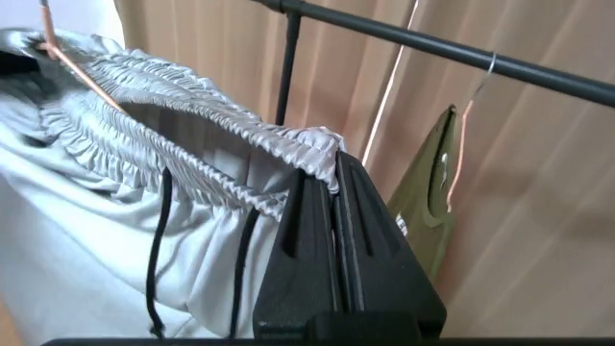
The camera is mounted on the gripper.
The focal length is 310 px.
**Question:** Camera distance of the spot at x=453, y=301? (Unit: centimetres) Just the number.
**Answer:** 91.2

